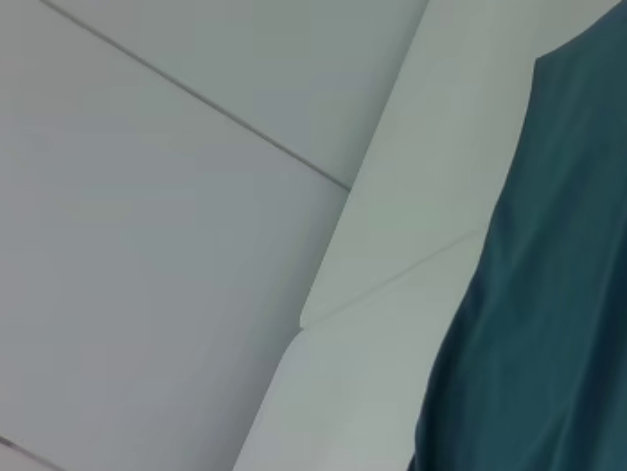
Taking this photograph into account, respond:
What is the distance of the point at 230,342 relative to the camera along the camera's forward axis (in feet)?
3.59

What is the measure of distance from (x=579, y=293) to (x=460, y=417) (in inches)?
4.02

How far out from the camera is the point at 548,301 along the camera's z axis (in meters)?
0.60

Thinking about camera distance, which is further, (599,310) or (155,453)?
(155,453)

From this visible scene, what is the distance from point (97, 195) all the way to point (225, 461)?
0.948 feet

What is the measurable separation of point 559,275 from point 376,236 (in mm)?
392

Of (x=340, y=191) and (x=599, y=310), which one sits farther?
(x=340, y=191)

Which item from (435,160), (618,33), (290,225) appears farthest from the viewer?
(290,225)

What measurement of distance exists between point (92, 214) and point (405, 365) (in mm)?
430

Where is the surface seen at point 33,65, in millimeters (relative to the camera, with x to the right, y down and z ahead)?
(-279, -169, 1086)

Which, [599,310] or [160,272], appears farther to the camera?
[160,272]

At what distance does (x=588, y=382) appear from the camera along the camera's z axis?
0.51 meters

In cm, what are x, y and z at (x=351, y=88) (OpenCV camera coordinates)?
(4.3, -16.6, 122.9)

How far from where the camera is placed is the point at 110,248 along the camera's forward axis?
42.15 inches

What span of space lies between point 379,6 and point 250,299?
39.7 cm

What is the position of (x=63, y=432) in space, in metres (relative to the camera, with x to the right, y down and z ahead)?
(-0.229, 0.180, 1.008)

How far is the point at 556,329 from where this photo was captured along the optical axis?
22.75 inches

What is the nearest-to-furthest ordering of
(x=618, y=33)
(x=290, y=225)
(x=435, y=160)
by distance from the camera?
(x=618, y=33) < (x=435, y=160) < (x=290, y=225)

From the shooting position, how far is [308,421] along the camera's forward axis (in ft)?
2.93

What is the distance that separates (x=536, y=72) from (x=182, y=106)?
44.4 centimetres

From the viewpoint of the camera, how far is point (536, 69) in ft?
2.70

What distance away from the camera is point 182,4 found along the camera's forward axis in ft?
3.84

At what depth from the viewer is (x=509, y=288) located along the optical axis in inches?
25.55
